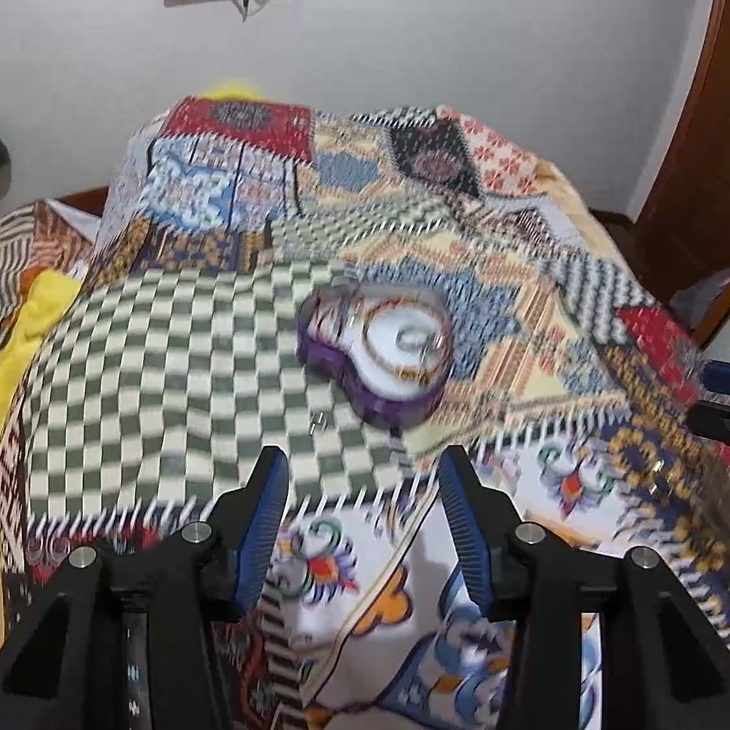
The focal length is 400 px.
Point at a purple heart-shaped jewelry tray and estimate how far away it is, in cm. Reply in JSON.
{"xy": [384, 406], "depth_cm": 22.1}
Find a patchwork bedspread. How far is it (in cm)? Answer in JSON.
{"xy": [182, 353], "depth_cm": 23.8}
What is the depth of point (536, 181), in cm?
64.4
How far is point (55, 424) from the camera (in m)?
0.196
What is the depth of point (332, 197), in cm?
52.2
